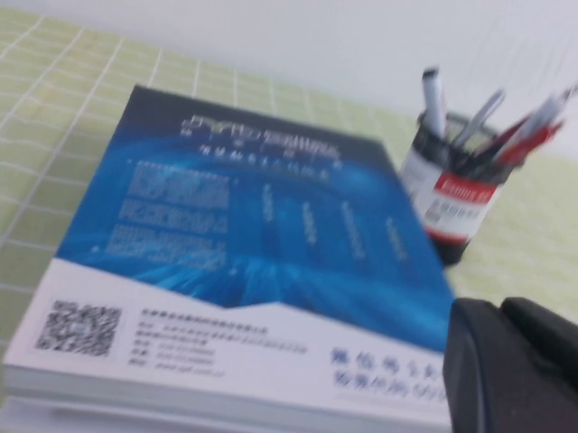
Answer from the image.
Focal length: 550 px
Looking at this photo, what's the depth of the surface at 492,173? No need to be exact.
42 cm.

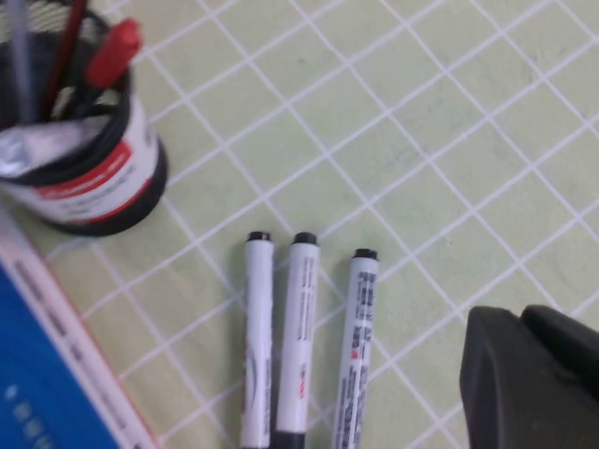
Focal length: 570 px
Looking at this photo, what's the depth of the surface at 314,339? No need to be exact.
31 cm.

